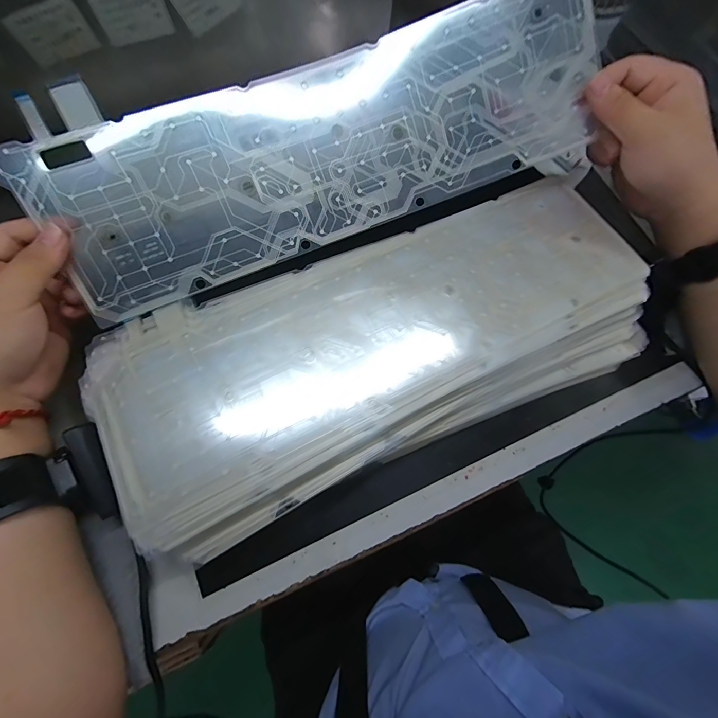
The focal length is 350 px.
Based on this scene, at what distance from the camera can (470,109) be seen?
279mm

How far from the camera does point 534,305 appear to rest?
286 mm

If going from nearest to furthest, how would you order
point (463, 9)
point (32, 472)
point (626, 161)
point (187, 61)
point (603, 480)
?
point (32, 472), point (463, 9), point (626, 161), point (187, 61), point (603, 480)

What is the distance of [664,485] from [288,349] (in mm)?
1391

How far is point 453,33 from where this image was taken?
0.262 metres

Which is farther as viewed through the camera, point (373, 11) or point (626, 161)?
point (373, 11)

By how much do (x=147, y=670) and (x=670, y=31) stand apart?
71.8 cm

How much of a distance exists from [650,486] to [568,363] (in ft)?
3.924

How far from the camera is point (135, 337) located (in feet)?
0.874

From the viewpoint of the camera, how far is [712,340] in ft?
1.024

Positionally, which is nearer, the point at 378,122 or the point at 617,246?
the point at 378,122

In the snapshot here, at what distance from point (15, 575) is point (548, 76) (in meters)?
0.503

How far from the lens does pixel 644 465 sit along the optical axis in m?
1.151

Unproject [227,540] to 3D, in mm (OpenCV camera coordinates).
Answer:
(-93, 129, 248)

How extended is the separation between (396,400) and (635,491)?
1.350 meters

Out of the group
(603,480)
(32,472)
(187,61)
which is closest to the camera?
(32,472)

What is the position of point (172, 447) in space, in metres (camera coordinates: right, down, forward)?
(-0.128, 0.061, 0.241)

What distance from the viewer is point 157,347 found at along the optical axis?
263 mm

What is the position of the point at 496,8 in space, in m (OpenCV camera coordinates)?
(0.101, -0.258, 0.259)

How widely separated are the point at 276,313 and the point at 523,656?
1.012 feet

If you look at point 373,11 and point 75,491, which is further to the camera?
point 373,11

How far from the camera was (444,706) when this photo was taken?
0.276 m

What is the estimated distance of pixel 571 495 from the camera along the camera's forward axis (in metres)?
1.275
